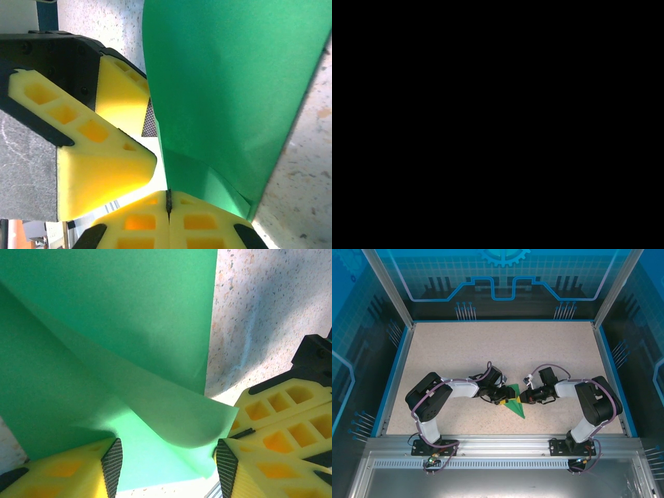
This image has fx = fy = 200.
how much further does the gripper need to advance to be level with the paper located at (x=228, y=93)
(in meters) A rough figure will do.
=> 0.02
What lateral offset separates the paper located at (x=228, y=93) from the gripper's fingertips? (in meters) A rough figure will do. Positive means right.
=> +0.03
